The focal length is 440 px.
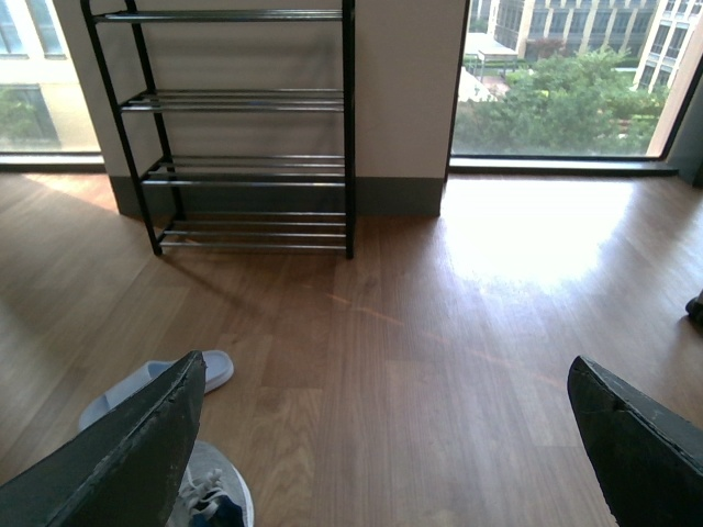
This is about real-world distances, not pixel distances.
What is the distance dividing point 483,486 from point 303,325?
1.439 ft

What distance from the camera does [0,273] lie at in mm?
1042

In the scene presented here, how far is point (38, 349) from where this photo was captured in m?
0.82

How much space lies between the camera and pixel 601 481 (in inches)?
3.49

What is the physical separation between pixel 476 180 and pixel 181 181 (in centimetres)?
97.1

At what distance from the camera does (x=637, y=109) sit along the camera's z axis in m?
1.50

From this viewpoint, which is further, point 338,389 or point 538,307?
point 538,307

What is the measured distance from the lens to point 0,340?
844mm

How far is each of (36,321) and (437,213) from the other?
1021mm

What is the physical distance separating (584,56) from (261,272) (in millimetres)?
1267

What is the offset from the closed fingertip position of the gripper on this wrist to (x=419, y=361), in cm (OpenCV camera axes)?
(11.5, 14.7, 69.7)

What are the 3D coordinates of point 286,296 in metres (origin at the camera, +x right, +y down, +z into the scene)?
(-0.144, 0.062, 0.963)

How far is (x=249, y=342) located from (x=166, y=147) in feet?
2.13

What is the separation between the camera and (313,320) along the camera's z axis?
0.90 meters

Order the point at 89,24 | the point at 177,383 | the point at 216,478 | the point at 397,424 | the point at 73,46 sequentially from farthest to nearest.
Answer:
the point at 73,46, the point at 89,24, the point at 397,424, the point at 216,478, the point at 177,383

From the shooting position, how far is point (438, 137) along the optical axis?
1135 millimetres

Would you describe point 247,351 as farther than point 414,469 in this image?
Yes

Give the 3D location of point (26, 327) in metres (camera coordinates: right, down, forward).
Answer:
(-0.658, 0.120, 0.878)

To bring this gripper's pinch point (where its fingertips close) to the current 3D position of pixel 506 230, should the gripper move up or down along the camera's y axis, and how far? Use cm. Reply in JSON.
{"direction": "up", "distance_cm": 13.2}

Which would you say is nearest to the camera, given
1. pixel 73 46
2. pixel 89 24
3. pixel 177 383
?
pixel 177 383

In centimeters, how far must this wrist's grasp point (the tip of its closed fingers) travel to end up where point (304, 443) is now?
61.5

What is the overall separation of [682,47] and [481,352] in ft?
4.37

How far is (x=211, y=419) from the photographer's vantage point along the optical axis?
691 millimetres

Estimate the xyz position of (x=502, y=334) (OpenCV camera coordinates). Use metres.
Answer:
(0.297, 0.129, 0.859)

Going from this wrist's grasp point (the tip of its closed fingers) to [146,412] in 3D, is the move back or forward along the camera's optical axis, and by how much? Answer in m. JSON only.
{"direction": "back", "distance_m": 0.025}

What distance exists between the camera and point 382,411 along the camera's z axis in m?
0.71

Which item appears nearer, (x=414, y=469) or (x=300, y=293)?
(x=414, y=469)
